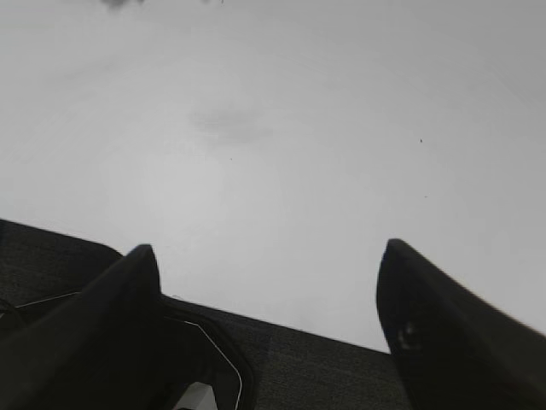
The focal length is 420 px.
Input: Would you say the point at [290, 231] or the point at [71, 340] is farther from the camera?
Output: the point at [290, 231]
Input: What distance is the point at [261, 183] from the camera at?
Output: ~31.3cm
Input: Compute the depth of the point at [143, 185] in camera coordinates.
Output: ~31.2cm
